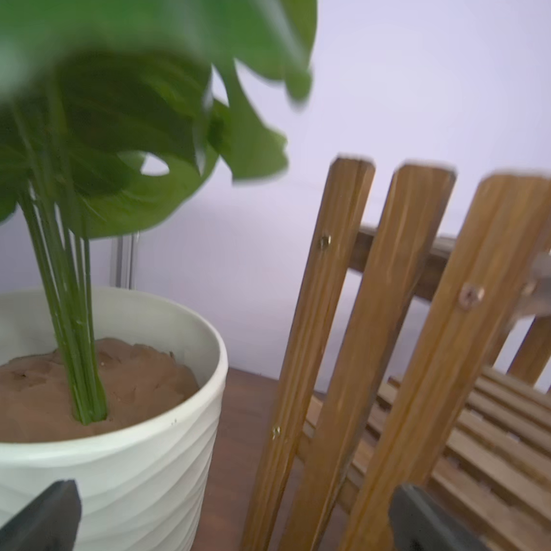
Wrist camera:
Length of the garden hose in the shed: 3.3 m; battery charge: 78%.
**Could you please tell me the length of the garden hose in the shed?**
The garden hose in the shed is 3.3 m long.

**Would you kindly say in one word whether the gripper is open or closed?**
Open

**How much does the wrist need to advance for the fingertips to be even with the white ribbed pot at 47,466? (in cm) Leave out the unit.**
3.7

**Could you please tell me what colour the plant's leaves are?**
Green

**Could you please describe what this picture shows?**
A green leafy plant in a white pot stands beside a slatted brown wooden piece of furniture in front of a pale wall, with two dark gripper fingertips at the bottom edge.

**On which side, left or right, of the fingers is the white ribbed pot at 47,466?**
left

